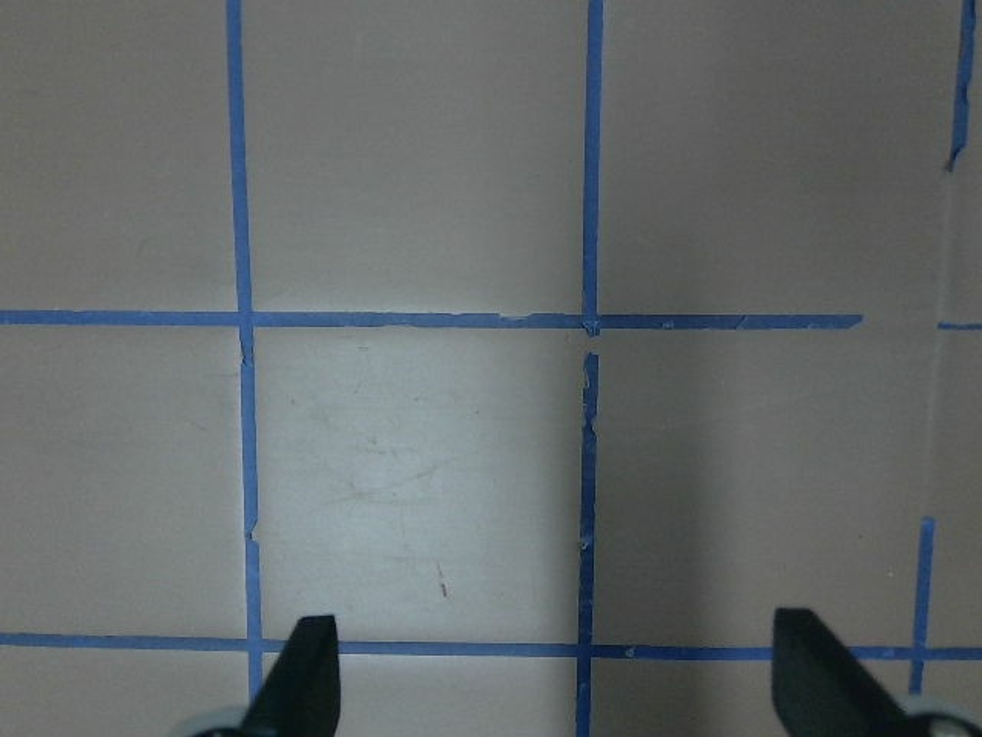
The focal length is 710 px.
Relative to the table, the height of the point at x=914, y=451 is 0 mm.
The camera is 496 mm above the table.
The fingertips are 342 mm off the table.
